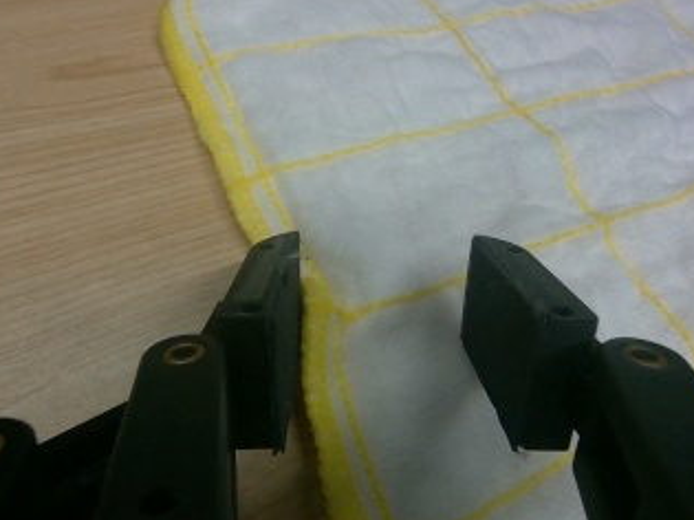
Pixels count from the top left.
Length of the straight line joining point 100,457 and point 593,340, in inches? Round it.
My estimate is 3 in.
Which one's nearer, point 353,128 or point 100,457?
Going with point 100,457.
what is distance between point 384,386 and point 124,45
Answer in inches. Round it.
About 5 in apart.
